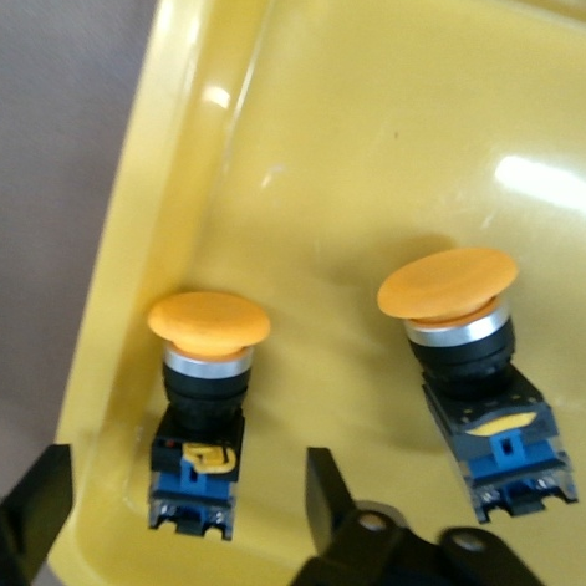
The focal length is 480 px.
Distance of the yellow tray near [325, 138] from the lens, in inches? about 6 inches
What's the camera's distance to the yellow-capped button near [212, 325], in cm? about 15 centimetres
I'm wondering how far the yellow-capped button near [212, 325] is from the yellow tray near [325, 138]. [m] about 0.07 metres
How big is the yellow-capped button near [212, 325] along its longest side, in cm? about 4 centimetres
